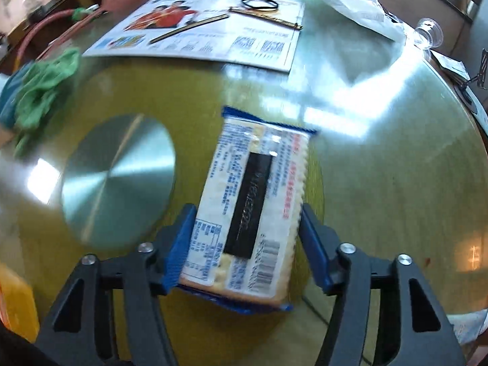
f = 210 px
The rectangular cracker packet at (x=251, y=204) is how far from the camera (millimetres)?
~103 mm
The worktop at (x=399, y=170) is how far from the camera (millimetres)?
~150 mm
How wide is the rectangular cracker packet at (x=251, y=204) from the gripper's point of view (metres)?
~0.052 m
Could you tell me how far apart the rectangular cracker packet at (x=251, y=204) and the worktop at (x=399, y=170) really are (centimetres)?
~14.5 cm
